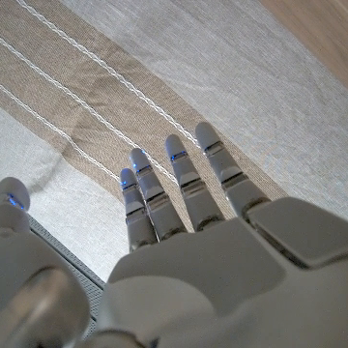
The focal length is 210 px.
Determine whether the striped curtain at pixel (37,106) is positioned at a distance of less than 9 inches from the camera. no
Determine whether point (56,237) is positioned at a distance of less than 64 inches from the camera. yes
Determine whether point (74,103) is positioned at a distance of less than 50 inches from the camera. yes
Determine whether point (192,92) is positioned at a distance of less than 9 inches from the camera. no
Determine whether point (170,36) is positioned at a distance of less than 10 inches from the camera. no
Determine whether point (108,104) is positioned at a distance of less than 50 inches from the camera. yes
